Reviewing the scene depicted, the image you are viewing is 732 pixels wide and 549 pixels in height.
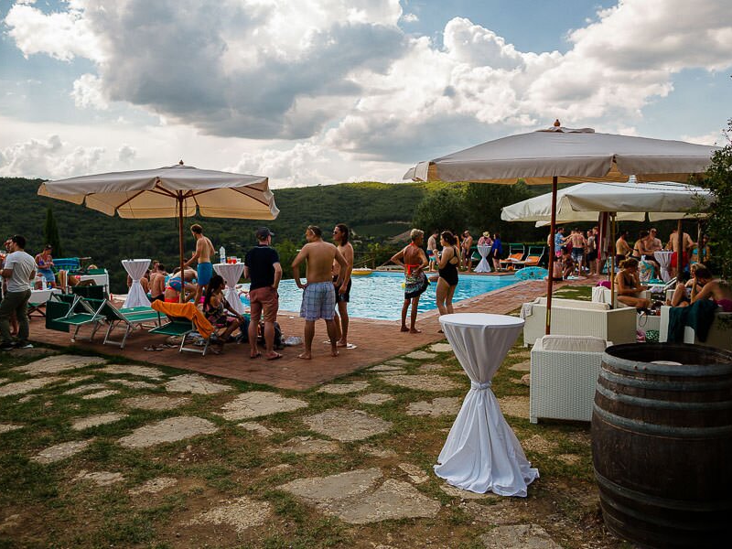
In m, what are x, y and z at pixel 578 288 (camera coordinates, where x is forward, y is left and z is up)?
(12.73, -4.87, -0.32)

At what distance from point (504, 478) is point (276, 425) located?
5.66 ft

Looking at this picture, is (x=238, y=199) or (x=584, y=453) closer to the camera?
(x=584, y=453)

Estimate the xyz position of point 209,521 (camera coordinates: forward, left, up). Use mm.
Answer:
(2695, 753, -1190)

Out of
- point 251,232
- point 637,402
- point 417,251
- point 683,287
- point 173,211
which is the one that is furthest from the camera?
point 251,232

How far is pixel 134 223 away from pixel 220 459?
28.8 m

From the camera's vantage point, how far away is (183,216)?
7.85m

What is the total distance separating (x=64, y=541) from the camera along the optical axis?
8.33 ft

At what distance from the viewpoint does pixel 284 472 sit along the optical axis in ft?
10.6

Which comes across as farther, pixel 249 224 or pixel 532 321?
pixel 249 224

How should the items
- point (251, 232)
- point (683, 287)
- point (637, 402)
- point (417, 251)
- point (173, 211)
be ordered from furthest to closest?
1. point (251, 232)
2. point (173, 211)
3. point (417, 251)
4. point (683, 287)
5. point (637, 402)

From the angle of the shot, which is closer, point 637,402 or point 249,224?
point 637,402

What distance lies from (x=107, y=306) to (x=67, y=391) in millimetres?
2074

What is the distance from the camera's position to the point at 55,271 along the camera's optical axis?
40.6 feet

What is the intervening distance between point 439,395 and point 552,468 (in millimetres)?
1505

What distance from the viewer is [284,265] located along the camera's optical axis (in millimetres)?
20036

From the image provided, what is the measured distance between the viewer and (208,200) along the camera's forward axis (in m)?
8.49

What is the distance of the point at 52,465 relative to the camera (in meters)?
3.41

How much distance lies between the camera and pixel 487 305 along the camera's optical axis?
1006 centimetres

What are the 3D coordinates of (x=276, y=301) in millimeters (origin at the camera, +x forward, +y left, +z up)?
(6214, 993, -300)

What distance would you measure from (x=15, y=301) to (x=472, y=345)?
611 cm

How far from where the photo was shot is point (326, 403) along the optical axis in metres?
4.53

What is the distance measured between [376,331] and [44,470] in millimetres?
4959
